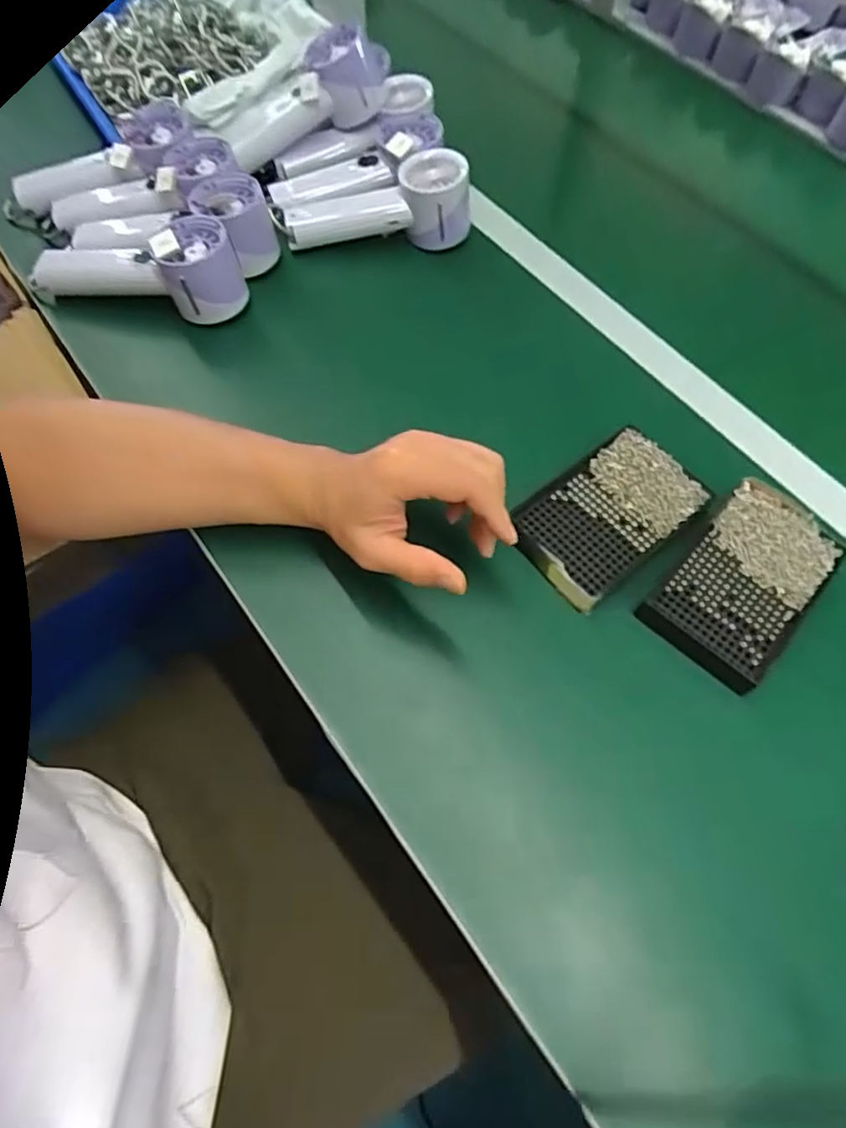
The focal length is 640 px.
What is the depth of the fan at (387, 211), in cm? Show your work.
Opposite edges: (283, 213), (470, 211)
Actual size ≈ 17.7 cm
Size in pixels = sqrt((470 - 283)^2 + (213 - 211)^2) = 187 px
Depth = focal length * actual size / size in pixels = 640 * 17.7 / 187 = 60.6 cm
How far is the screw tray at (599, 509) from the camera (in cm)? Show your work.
Opposite edges: (540, 573), (669, 454)
Actual size ≈ 12.9 cm
Size in pixels = sqrt((669 - 540)^2 + (573 - 454)^2) = 176 px
Depth = focal length * actual size / size in pixels = 640 * 12.9 / 176 = 46.9 cm
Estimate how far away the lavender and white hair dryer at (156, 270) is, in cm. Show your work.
Opposite edges: (36, 260), (249, 292)
Actual size ≈ 18.4 cm
Size in pixels = sqrt((249 - 36)^2 + (292 - 260)^2) = 215 px
Depth = focal length * actual size / size in pixels = 640 * 18.4 / 215 = 54.8 cm
